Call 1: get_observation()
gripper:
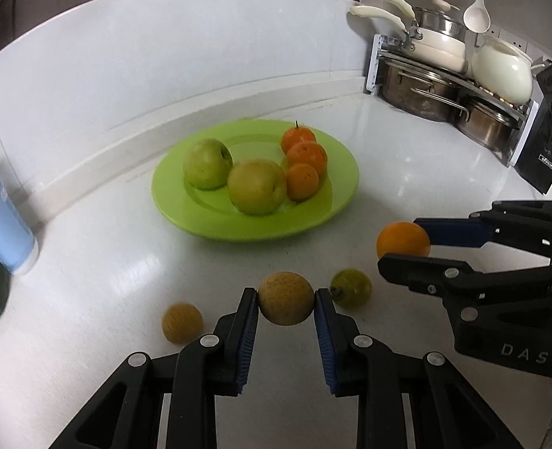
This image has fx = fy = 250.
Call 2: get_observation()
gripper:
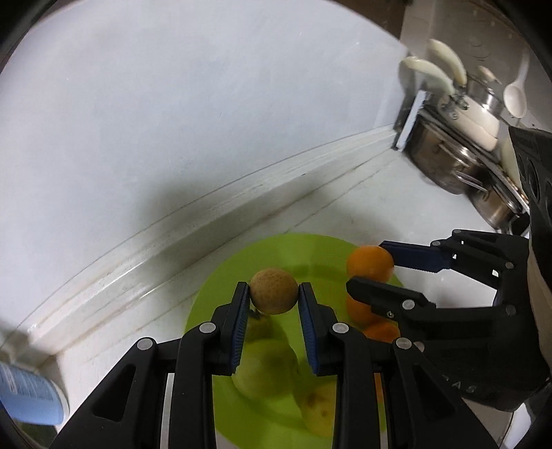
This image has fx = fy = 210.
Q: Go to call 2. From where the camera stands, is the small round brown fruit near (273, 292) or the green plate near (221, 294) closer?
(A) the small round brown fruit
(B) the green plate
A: A
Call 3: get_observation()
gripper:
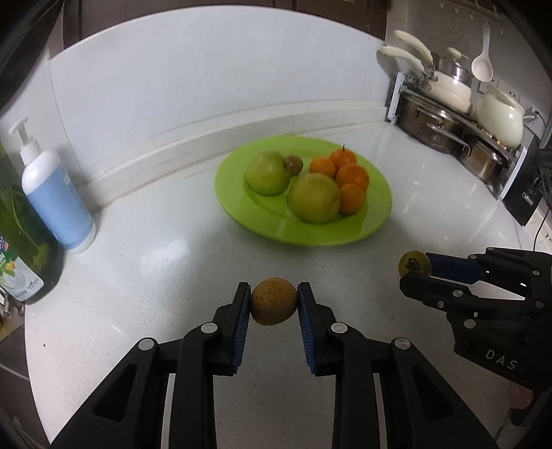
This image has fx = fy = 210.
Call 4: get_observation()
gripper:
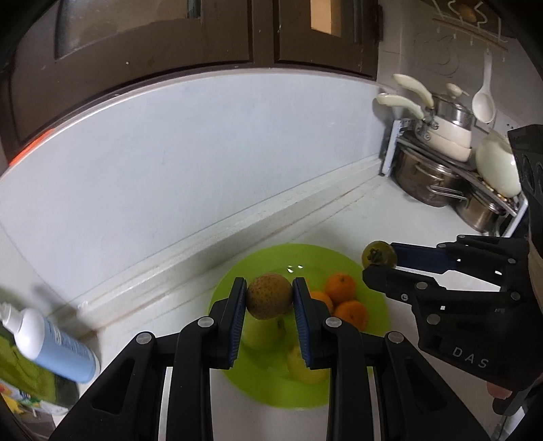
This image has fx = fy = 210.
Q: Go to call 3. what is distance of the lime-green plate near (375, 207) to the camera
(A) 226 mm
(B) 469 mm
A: A
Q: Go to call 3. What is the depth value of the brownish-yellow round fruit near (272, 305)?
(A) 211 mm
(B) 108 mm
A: B
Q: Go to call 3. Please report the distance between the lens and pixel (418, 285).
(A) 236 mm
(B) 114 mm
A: B
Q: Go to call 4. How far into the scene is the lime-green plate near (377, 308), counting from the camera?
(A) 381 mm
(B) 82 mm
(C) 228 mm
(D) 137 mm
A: C
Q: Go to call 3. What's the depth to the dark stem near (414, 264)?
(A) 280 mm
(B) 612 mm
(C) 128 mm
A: C
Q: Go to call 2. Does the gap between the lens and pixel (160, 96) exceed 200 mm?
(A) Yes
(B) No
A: B
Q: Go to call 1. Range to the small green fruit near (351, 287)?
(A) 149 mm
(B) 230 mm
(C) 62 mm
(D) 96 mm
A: A
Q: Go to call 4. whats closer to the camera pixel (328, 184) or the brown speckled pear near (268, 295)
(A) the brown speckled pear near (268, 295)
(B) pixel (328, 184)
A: A
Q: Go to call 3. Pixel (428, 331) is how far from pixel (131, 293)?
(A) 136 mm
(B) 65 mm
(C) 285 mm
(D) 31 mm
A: C
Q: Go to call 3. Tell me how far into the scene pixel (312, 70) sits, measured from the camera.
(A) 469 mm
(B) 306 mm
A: B
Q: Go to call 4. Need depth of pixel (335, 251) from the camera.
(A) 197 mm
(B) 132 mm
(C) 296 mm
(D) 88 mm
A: C
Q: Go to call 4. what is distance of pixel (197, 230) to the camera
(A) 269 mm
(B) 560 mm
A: A
